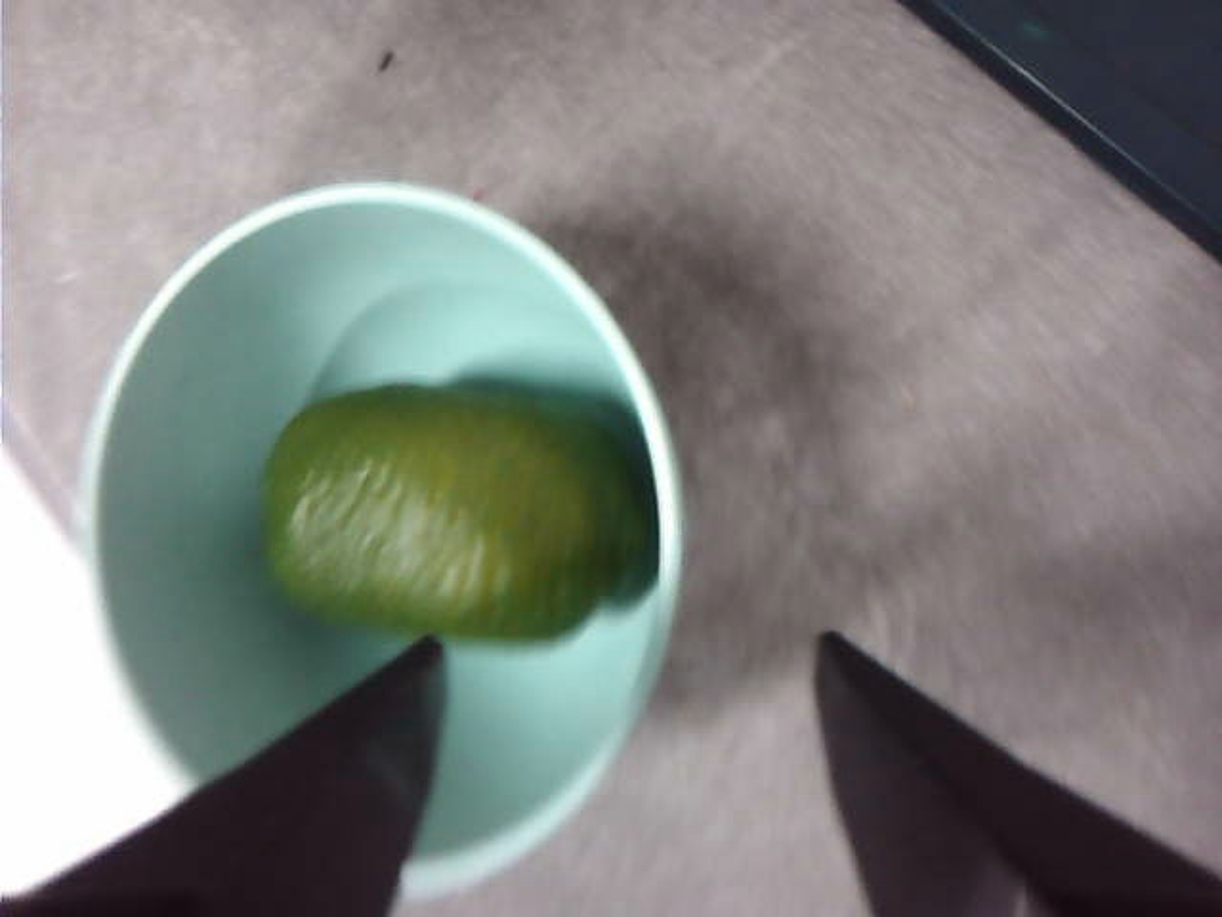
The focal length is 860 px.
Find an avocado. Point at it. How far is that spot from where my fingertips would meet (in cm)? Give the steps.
Where the fingertips would meet: pixel (633, 662), depth: about 12.3 cm
Avocado: pixel (447, 514), depth: about 15.2 cm
Ahead = object depth - fingertip depth = 15.2 - 12.3 = 2.9 cm
Right of the fingertips: about -3.3 cm
Down from the fingertips: about -1.9 cm
Straight-line distance = sqrt(ahead^2 + right^2 + down^2) = sqrt(2.9^2 + (-3.3)^2 + (-1.9)^2) = 4.8 cm
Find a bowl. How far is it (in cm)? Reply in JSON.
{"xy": [230, 304], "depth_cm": 16.9}
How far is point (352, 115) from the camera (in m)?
0.22
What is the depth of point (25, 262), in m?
0.25
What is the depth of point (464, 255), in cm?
16.3
